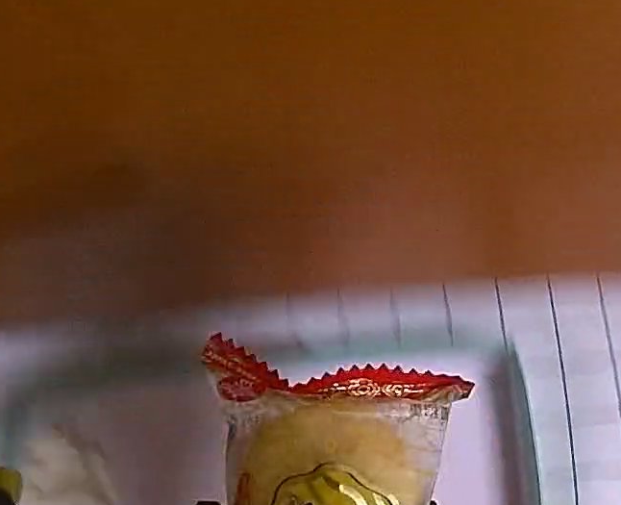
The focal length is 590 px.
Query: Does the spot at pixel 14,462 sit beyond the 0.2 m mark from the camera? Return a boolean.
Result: true
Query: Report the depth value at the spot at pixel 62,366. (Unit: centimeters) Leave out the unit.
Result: 34.5
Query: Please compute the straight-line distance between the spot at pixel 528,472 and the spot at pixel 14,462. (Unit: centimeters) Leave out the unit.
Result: 29.3
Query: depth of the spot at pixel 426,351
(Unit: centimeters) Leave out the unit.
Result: 28.8
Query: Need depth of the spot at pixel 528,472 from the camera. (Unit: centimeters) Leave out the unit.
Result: 23.3
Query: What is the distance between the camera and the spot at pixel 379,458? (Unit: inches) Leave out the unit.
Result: 3.9
